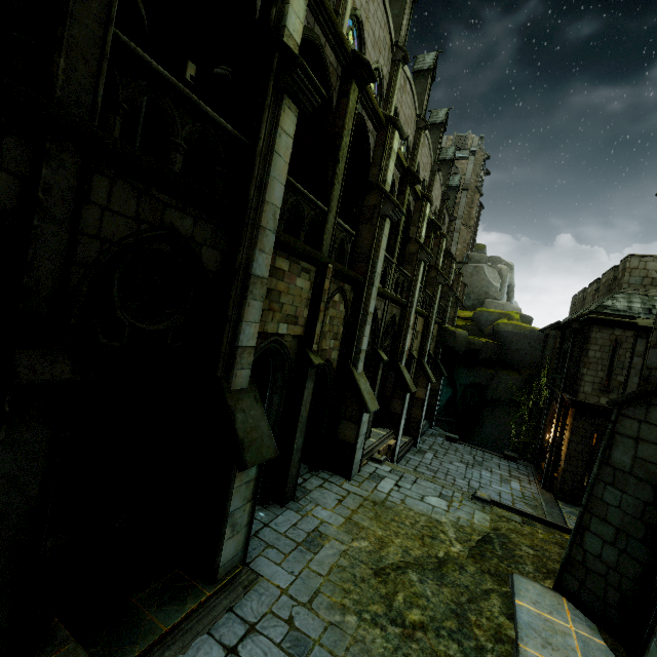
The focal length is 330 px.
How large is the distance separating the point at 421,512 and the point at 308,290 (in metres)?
7.37

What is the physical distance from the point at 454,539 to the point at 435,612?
2904mm

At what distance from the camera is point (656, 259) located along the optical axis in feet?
54.7

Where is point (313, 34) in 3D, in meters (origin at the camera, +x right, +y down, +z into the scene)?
(-0.34, -6.70, 7.48)

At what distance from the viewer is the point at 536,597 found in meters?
6.74

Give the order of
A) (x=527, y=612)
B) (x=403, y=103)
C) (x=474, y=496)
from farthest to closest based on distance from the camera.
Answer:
1. (x=403, y=103)
2. (x=474, y=496)
3. (x=527, y=612)

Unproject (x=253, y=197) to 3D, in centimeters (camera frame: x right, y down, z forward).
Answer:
(-135, -234, 588)

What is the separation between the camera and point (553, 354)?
25000 mm

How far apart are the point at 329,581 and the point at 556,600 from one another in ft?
15.6

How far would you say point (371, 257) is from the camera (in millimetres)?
11062

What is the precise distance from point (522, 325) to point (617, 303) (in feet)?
43.7

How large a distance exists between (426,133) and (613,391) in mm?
21271

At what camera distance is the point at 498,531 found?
30.9 feet

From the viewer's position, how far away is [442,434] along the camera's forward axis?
84.9ft

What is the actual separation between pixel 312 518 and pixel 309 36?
11.5 meters

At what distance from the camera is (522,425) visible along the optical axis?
26.5 metres

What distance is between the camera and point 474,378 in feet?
98.7

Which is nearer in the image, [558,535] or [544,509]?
[558,535]

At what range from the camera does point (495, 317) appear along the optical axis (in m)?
32.2

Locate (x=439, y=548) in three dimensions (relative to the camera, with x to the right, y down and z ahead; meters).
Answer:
(2.80, 5.53, 8.25)

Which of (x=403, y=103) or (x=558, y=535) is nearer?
(x=558, y=535)

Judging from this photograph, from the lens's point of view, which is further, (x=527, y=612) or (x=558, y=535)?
(x=558, y=535)

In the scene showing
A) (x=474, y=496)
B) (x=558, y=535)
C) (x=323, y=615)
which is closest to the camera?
(x=323, y=615)
